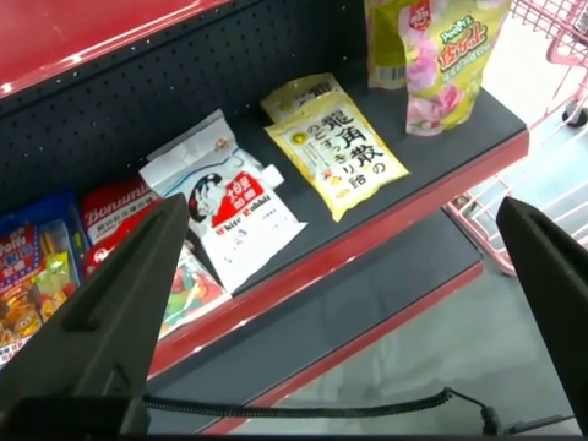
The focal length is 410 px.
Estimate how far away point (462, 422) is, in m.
0.902
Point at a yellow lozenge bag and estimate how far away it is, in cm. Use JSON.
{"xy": [325, 136], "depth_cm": 61.0}
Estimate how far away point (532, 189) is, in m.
1.108
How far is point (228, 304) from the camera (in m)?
0.535
